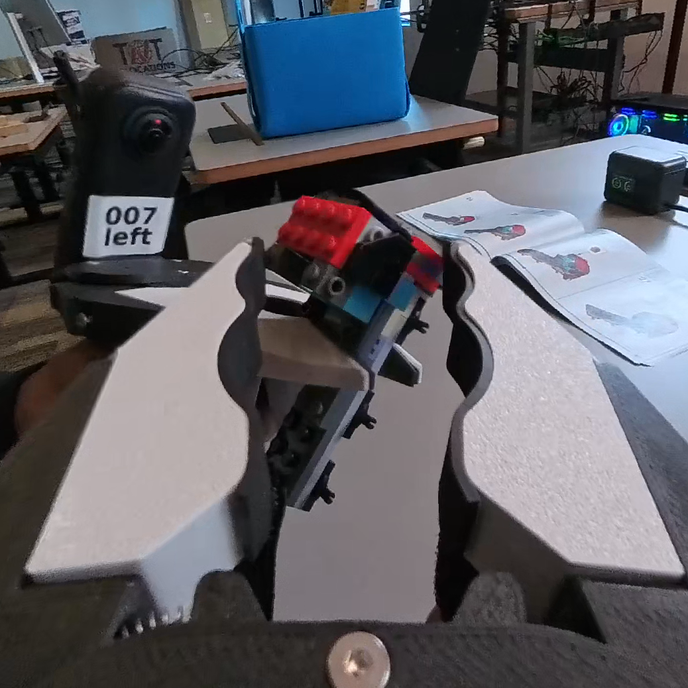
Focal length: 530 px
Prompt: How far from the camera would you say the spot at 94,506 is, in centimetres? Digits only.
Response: 7.2

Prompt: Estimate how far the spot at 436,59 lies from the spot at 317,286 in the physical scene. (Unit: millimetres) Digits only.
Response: 1815

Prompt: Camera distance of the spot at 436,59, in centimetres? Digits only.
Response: 166.3

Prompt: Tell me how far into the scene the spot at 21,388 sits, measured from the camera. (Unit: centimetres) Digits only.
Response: 27.1

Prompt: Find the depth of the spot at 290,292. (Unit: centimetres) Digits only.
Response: 21.7

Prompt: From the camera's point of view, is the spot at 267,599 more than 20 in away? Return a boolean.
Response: false

